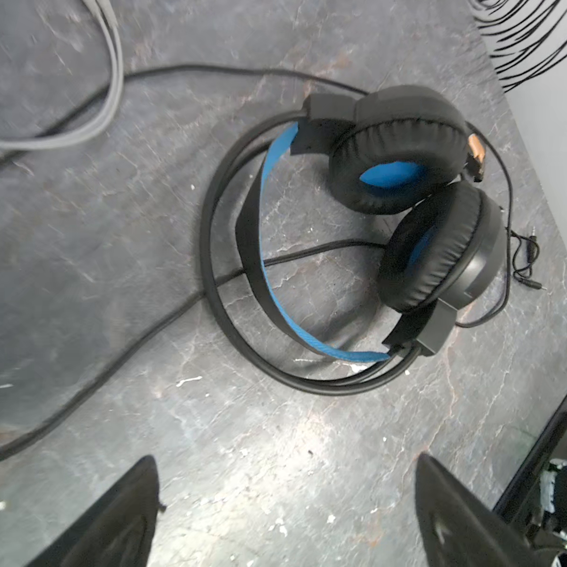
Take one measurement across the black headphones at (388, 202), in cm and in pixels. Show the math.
Actual size ≈ 17.5 cm
Edges: (287, 333), (458, 112)
Size in pixels = sqrt((458 - 287)^2 + (333 - 112)^2) = 279 px
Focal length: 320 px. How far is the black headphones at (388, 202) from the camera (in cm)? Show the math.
Depth = focal length * actual size / size in pixels = 320 * 17.5 / 279 = 20.1 cm
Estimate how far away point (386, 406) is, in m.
0.27
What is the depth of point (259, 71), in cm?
26.3
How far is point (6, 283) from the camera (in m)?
0.17
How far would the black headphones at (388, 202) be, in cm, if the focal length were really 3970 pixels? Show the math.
Depth = focal length * actual size / size in pixels = 3970 * 17.5 / 279 = 249.0 cm
